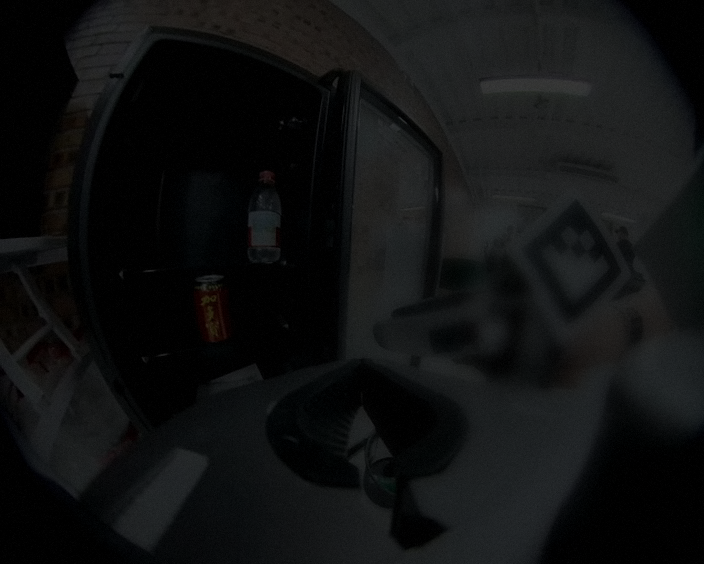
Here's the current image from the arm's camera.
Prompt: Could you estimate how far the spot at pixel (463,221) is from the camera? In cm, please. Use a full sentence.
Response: The z-distance from the camera to the spot at pixel (463,221) is 305.6cm.

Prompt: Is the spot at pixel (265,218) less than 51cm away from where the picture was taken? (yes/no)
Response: Yes

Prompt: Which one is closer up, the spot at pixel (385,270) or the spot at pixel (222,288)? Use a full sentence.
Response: In the depth comparison of the spot at pixel (385,270) and the spot at pixel (222,288), the closer one is the spot at pixel (222,288).

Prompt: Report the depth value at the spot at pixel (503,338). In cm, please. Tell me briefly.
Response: The scene depth at the spot at pixel (503,338) is 8.5cm.

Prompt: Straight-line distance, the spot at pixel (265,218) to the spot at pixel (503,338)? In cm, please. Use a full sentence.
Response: The spot at pixel (265,218) and the spot at pixel (503,338) sit about 35.1cm from each other.

